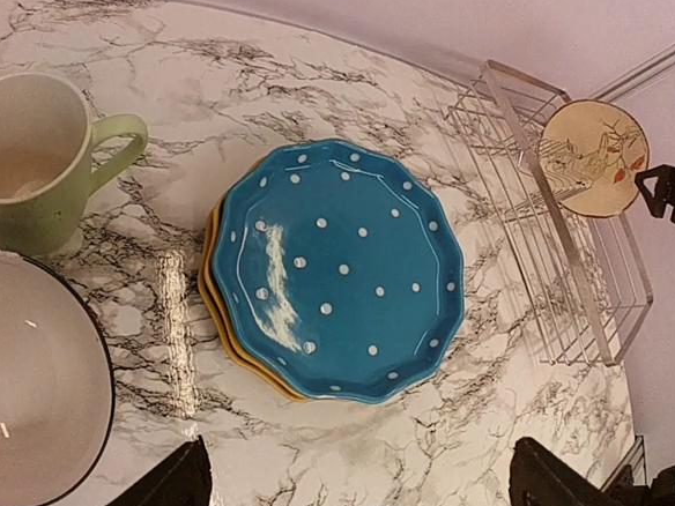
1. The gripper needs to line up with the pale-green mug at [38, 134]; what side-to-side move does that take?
Approximately 19.3 centimetres left.
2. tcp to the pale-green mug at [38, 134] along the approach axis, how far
Looks like 12.8 centimetres.
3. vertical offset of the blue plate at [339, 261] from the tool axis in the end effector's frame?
You'd move 3.0 centimetres down.
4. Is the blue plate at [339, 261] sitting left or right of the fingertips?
Easy: left.
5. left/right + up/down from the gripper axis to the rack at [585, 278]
You'd move 25.2 centimetres right and 8.7 centimetres down.
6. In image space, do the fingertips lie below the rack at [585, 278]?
Yes.
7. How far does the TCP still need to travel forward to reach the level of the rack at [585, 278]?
27.6 centimetres or so.
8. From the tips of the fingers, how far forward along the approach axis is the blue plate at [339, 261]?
19.6 centimetres along the approach axis.
